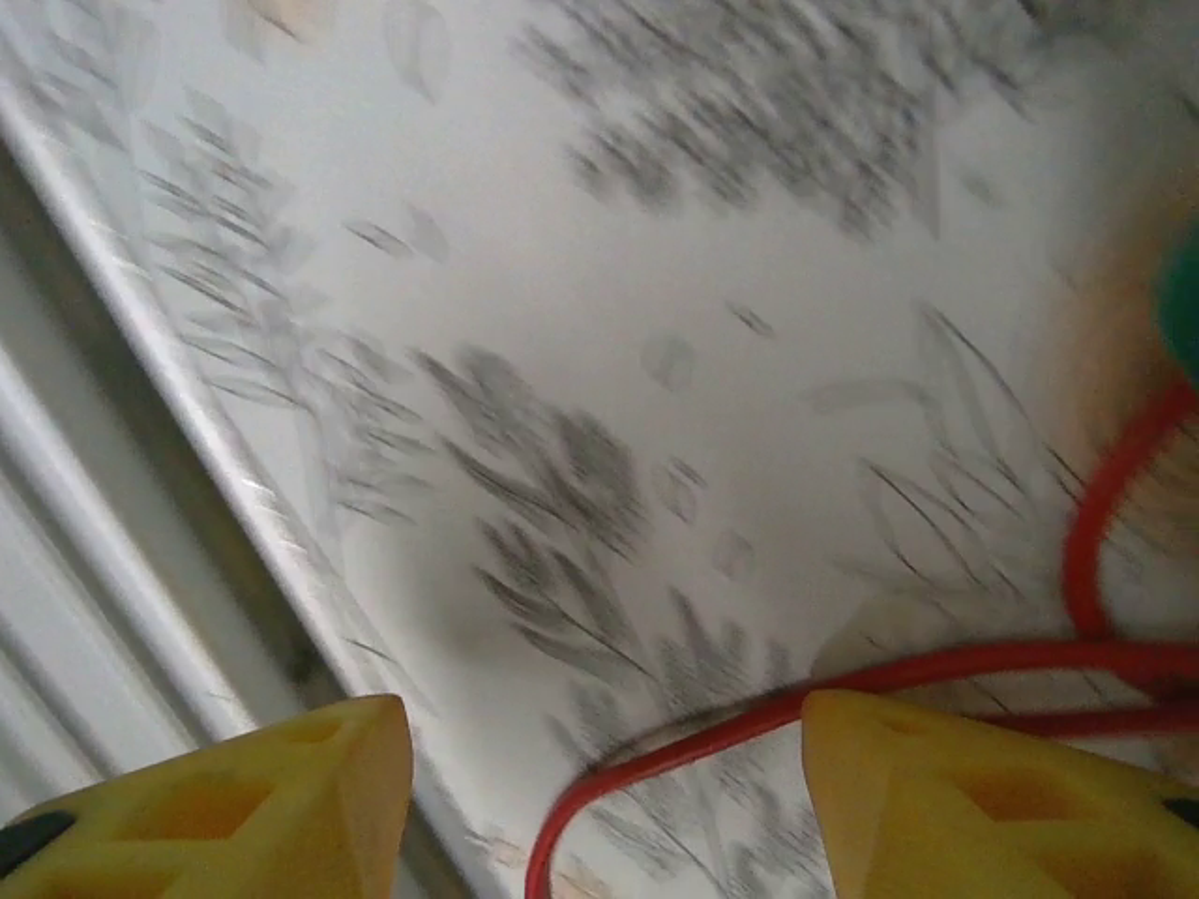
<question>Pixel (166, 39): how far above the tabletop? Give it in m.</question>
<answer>0.000</answer>
